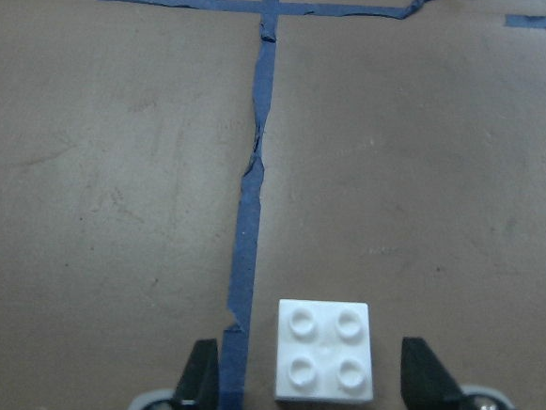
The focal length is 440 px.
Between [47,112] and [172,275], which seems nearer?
[172,275]

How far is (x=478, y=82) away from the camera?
0.227 meters

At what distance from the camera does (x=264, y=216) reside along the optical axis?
19.2cm

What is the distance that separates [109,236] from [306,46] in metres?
0.143

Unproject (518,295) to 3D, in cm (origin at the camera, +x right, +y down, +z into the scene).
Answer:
(10.0, 3.7, 17.6)

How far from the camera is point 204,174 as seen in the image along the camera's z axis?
7.92 inches

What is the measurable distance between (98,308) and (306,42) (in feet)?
0.557

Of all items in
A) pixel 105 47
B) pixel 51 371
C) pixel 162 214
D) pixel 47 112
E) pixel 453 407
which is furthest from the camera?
pixel 105 47

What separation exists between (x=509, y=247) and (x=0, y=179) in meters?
0.228

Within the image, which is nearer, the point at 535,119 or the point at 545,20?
the point at 535,119

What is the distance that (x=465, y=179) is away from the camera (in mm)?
201

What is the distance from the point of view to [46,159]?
204mm

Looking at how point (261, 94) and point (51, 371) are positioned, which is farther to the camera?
point (261, 94)

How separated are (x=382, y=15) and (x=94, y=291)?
0.209 meters

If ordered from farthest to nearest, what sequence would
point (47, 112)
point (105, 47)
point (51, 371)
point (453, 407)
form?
point (105, 47), point (47, 112), point (51, 371), point (453, 407)

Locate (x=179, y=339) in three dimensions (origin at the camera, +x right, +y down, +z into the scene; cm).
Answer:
(-3.6, 5.1, 16.8)

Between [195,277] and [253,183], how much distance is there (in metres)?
0.050

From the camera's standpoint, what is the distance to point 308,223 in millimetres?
191

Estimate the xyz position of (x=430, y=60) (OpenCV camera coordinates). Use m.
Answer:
(0.085, -0.078, 0.234)

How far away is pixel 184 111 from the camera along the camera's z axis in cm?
21.7

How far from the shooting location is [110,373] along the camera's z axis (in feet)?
0.533

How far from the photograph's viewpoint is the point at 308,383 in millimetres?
139

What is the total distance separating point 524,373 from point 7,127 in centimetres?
25.0
